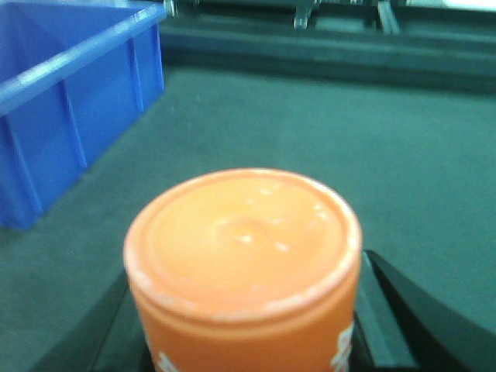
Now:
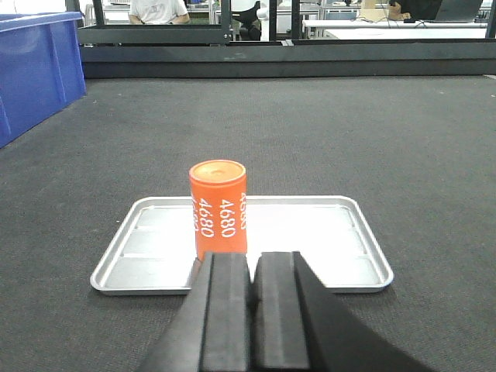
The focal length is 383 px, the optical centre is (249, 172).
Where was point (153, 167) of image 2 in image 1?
hidden
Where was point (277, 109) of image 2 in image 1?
[372, 149]
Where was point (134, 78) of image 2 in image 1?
[213, 69]
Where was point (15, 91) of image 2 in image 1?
[93, 117]
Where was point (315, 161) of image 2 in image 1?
[420, 263]
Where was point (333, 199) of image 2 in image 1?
hidden
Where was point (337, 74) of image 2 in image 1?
[449, 88]
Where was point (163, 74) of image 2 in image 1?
[244, 68]
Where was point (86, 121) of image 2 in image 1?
[162, 143]
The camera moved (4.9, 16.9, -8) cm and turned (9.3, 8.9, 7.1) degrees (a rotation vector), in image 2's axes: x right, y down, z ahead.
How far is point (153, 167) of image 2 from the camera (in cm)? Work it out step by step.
Match in image 1: hidden, so can't triangulate
Depth by eye: about 51.0 cm
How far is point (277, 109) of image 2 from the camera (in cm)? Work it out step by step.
Match in image 1: (372, 149)
Lens distortion: small
Without the rotation = (372, 149) rotated by (-9.3, -8.9, -7.1) degrees = (309, 200)
Parallax in y = 200 - 109 = 91 px
Pixels from centre = 200 - 172 = 28 px
Depth = (focal length * move down - pixels from centre * move ahead) / parallax = (383 * 16.9 - 28 * (-8)) / 91 = (6472.7 - (-224)) / 91 = 6696.7 / 91 = 73.6 cm
